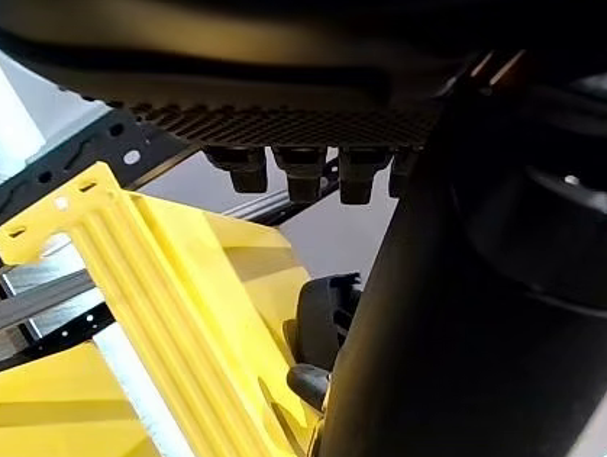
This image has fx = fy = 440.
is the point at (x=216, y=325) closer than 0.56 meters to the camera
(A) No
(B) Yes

B

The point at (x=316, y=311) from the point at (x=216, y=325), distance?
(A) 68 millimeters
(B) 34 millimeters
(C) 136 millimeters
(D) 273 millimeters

C

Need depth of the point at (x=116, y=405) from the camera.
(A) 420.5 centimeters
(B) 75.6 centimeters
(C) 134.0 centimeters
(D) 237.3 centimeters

B

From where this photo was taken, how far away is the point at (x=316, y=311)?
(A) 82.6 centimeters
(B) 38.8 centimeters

B

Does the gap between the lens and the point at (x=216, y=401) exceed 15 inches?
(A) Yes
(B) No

B

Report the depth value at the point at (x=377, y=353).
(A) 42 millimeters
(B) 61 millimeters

B

